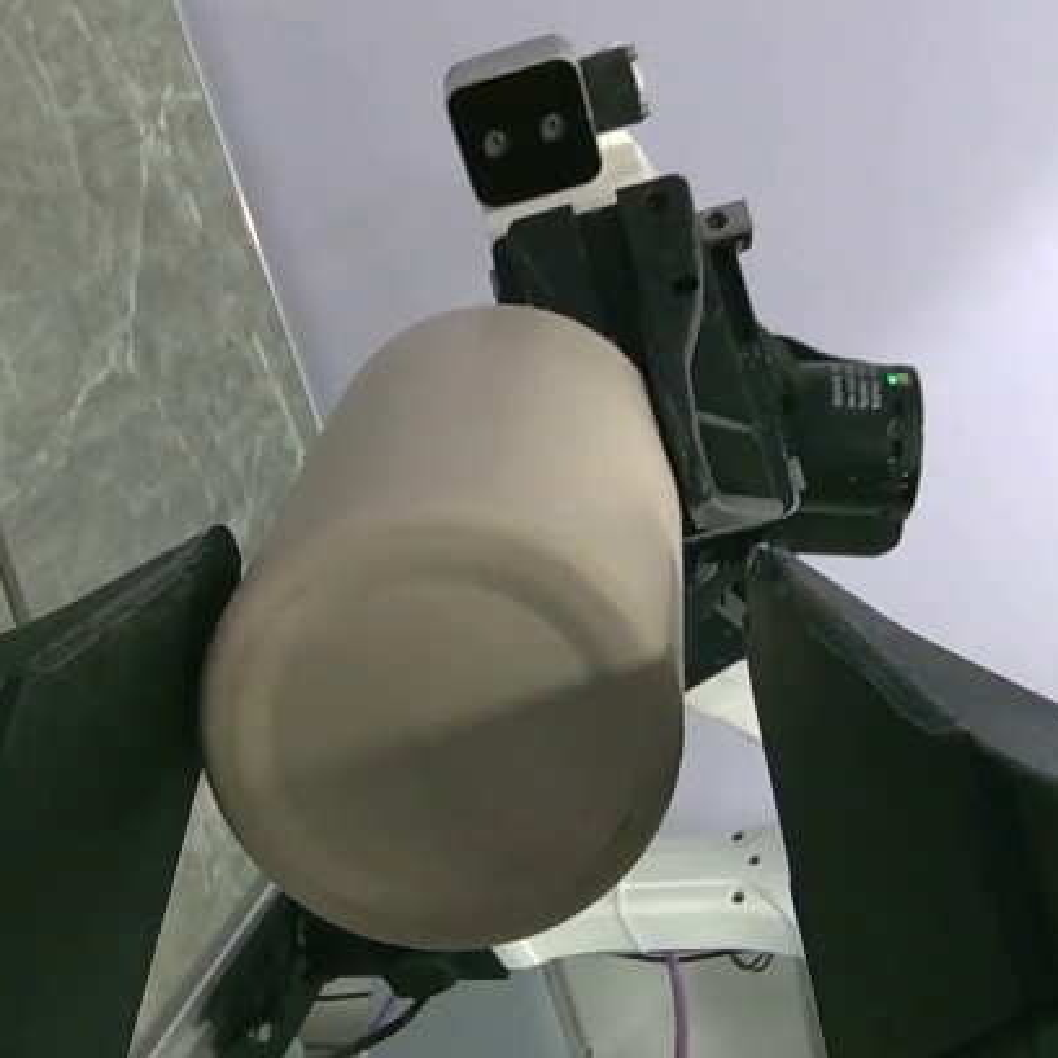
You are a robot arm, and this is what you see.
Ignore everything else; how wide is the beige cup near (x=444, y=693)? Give it in cm. -> 6 centimeters
